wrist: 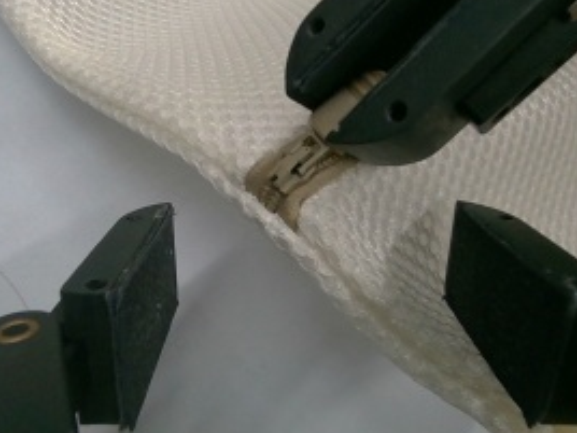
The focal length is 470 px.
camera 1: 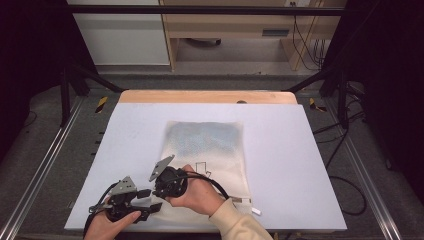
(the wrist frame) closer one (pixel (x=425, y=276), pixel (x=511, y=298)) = pixel (x=511, y=298)
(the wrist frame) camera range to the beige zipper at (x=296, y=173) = 9.0 cm
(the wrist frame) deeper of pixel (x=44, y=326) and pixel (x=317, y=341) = pixel (x=317, y=341)
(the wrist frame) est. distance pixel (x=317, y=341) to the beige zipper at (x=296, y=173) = 6.1 cm
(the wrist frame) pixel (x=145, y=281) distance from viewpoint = 7.4 cm
